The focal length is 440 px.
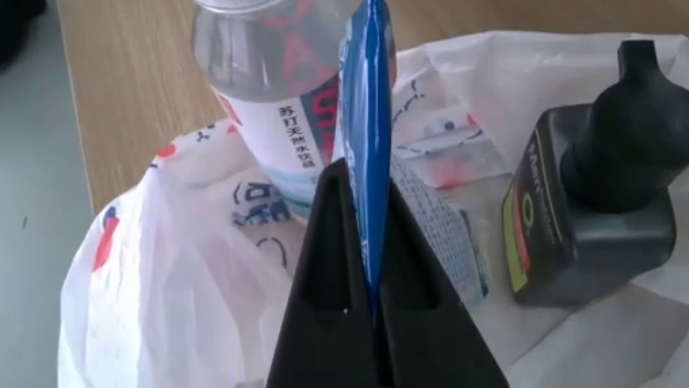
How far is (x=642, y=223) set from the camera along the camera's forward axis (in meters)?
0.161

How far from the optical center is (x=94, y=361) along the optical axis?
173mm

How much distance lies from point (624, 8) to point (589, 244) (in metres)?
0.245

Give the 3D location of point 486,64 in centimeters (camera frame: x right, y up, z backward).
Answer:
(7.2, 6.7, -23.4)

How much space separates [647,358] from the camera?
216 mm

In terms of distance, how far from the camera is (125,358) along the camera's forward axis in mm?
162

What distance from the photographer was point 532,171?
0.623ft

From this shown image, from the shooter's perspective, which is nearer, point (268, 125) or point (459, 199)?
point (268, 125)

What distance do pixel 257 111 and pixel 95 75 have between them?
289 millimetres

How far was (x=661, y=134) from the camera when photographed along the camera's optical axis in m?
0.138

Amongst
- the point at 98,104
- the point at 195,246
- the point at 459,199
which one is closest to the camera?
the point at 195,246

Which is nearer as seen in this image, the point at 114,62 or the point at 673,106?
the point at 673,106

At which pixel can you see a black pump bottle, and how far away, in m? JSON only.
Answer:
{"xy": [593, 200], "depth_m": 0.162}

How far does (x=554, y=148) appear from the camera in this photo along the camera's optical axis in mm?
173

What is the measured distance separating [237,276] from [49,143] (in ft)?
4.637

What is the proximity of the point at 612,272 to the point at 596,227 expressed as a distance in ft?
0.081

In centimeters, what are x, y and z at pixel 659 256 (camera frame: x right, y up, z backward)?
(11.1, -2.2, -16.4)

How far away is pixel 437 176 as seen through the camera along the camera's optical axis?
284 mm
